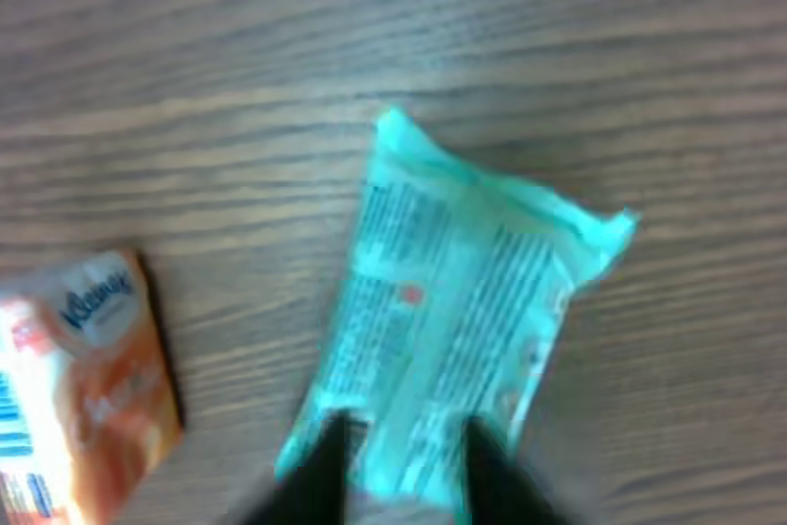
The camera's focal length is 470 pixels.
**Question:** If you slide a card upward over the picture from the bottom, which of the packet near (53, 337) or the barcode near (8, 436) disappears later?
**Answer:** the packet

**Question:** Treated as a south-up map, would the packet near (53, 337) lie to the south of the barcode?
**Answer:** yes

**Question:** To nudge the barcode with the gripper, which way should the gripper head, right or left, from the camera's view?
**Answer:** left

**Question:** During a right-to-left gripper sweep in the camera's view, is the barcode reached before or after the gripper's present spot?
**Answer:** after

